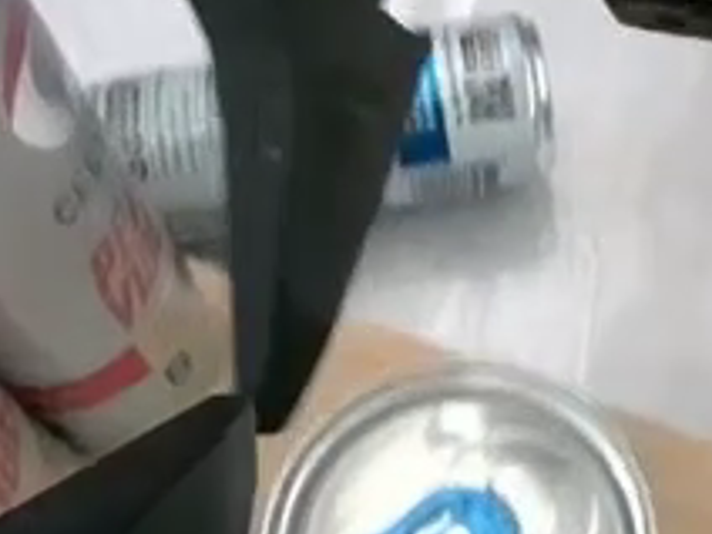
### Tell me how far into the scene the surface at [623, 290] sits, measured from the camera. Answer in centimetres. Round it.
The camera is separated from the surface at [623, 290] by 35 centimetres.

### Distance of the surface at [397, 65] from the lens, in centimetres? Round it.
In this image, the depth of the surface at [397, 65] is roughly 17 centimetres.

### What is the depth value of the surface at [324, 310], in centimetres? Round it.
The estimated depth of the surface at [324, 310] from the camera is 16 centimetres.

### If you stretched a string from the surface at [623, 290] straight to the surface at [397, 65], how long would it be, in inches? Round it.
In the real scene, the surface at [623, 290] and the surface at [397, 65] are separated by 8 inches, point to point.

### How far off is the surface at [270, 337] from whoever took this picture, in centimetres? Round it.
From the viewpoint of this photo, the surface at [270, 337] is 16 centimetres away.

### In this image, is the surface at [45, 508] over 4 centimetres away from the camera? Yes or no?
yes

